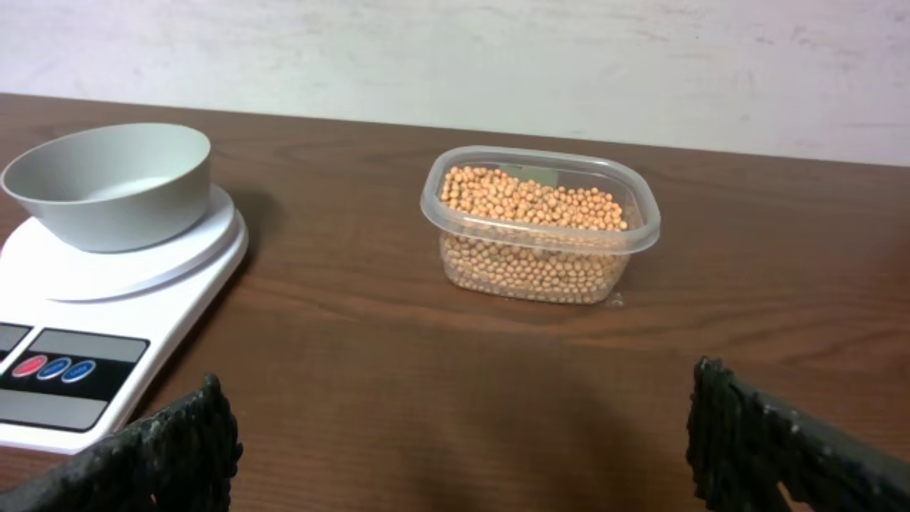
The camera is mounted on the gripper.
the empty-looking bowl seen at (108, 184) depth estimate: 351 mm
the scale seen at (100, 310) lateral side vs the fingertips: left
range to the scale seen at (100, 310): 281 mm
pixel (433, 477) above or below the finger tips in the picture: below
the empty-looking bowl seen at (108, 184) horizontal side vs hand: left
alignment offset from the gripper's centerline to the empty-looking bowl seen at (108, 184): left: 264 mm, then down: 26 mm
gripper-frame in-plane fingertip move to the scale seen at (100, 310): left: 217 mm, then down: 78 mm
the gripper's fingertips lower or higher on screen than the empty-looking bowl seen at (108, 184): lower
